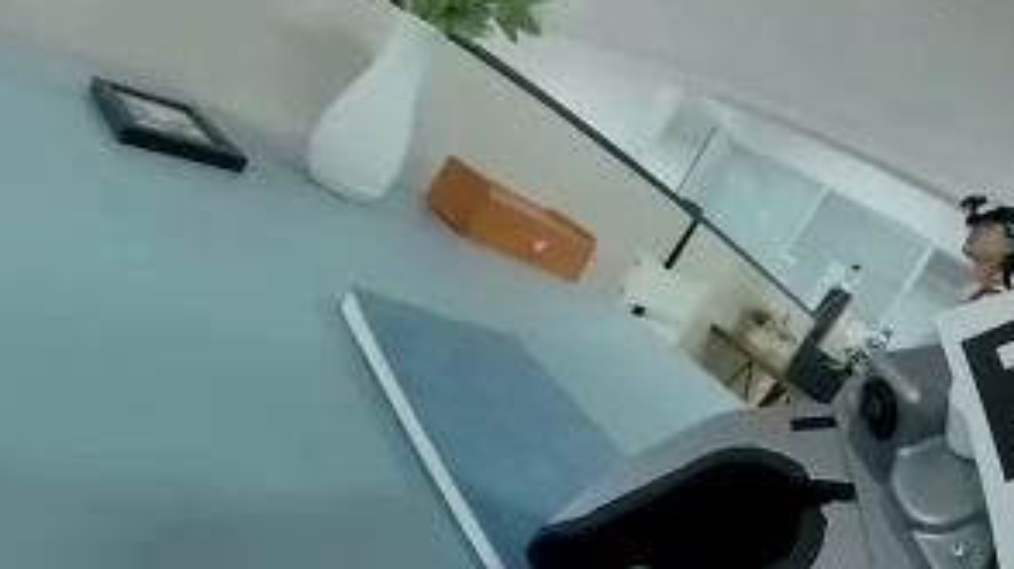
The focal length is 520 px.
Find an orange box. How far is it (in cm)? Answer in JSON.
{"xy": [512, 215], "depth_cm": 70.0}
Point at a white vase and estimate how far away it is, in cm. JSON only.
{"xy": [370, 122], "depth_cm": 50.9}
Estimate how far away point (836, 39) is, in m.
3.048
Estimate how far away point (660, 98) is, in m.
4.087
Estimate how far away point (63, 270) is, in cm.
18.6
